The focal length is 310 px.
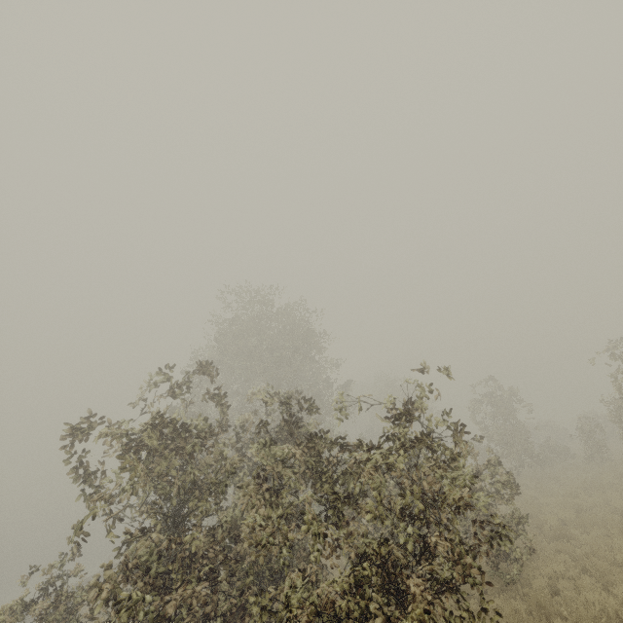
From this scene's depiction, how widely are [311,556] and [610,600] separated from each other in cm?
660

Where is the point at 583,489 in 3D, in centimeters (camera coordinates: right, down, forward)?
(1426, 931, 1633)

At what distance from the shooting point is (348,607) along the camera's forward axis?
206 inches

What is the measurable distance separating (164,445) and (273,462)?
2632 millimetres

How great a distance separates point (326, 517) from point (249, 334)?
16211 mm

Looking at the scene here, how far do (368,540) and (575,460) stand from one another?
26.4 metres

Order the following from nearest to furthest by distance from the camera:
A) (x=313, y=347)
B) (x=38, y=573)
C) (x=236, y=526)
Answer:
1. (x=236, y=526)
2. (x=313, y=347)
3. (x=38, y=573)

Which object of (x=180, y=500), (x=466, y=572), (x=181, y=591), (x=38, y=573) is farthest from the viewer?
(x=38, y=573)

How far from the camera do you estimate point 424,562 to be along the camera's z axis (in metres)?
5.57

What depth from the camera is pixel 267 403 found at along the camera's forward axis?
23.9 ft

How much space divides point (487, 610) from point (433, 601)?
792 millimetres

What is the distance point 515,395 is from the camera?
78.5 ft

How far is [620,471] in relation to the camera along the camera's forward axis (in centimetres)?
1695

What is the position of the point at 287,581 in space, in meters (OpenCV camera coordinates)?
(-0.41, 4.64, 5.36)

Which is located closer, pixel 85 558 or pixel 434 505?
pixel 434 505

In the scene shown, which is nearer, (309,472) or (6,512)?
(309,472)

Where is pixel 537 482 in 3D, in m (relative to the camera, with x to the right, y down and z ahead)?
(13.94, 10.52, 19.19)

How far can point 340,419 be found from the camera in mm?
6918

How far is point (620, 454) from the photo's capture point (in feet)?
69.3

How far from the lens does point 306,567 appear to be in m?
8.14

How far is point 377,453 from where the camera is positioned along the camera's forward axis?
5.59m

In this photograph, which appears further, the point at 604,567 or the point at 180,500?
the point at 604,567
